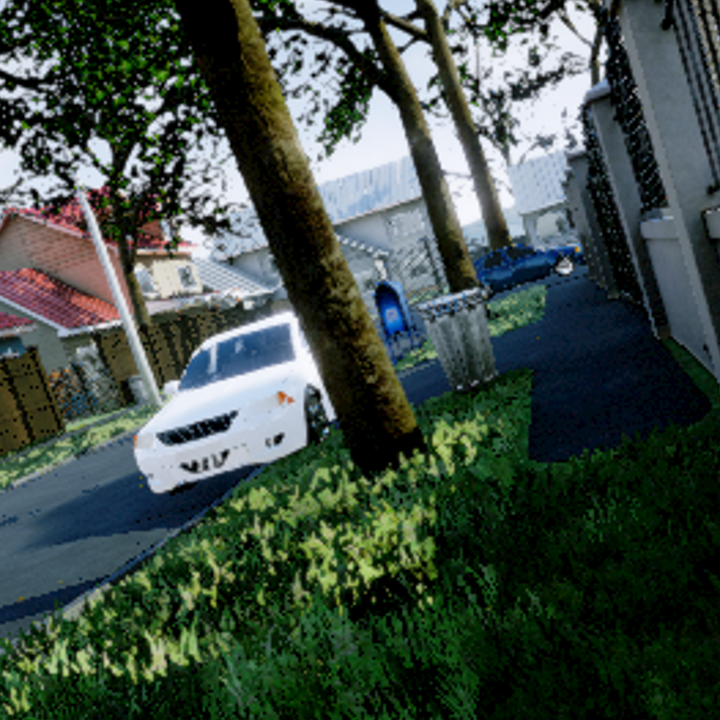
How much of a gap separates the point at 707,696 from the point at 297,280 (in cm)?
431

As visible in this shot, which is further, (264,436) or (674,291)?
(264,436)

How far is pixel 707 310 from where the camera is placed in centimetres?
462

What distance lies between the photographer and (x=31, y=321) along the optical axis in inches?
1359

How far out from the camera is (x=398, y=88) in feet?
57.8

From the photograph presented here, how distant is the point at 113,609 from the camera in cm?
510

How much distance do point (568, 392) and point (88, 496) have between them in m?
6.77

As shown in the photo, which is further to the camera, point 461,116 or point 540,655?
point 461,116

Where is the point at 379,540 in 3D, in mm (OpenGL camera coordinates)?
(115, -841, -4094)

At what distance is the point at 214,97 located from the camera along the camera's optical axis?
230 inches

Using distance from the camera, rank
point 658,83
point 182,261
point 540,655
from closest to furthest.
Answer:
1. point 540,655
2. point 658,83
3. point 182,261

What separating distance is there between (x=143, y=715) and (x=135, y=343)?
22612 mm

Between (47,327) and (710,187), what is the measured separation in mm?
36208

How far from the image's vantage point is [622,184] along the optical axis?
8.06 metres

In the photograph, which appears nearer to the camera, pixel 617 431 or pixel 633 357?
pixel 617 431

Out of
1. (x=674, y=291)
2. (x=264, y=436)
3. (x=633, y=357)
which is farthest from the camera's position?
(x=264, y=436)

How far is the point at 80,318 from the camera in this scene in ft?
127

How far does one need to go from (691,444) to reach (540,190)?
55.0 m

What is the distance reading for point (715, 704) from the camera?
224 centimetres

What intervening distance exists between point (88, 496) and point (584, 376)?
6724 mm

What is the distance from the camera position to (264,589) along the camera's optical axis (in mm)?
4157

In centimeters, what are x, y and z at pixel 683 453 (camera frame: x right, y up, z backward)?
(180, -52, -462)

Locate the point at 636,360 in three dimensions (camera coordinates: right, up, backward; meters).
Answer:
(2.48, 0.00, -7.49)
